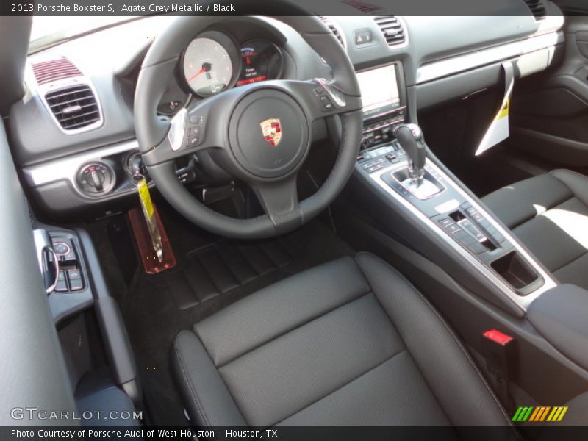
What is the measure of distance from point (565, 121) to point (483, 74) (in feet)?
1.97

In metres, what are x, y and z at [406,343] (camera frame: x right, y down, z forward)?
(0.30, 0.33, 1.34)

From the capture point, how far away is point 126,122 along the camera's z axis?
4.37 ft

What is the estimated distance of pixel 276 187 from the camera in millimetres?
1246

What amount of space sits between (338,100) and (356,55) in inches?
17.3

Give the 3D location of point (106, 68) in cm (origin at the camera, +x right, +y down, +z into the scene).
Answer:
(-51, -42, 135)

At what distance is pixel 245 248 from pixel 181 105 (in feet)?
2.41

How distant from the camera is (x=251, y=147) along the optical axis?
1.17 m

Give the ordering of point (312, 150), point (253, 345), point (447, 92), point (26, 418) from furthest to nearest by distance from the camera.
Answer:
point (447, 92) > point (312, 150) > point (253, 345) > point (26, 418)

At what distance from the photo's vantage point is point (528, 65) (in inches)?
87.0

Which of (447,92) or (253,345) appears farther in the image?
(447,92)

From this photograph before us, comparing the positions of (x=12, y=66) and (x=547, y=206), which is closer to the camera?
(x=12, y=66)

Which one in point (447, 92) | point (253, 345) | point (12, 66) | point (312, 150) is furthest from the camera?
point (447, 92)

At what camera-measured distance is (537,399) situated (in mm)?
1192

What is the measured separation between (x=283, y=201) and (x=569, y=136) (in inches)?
69.5

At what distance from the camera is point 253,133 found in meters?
1.17

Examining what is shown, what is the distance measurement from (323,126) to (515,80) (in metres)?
1.16

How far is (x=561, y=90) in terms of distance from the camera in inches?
93.1

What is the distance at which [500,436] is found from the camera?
1148 mm

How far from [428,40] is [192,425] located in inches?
61.4

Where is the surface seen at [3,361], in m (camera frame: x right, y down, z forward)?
(-0.28, 0.13, 0.47)

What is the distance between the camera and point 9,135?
122cm

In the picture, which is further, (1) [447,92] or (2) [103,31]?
(1) [447,92]
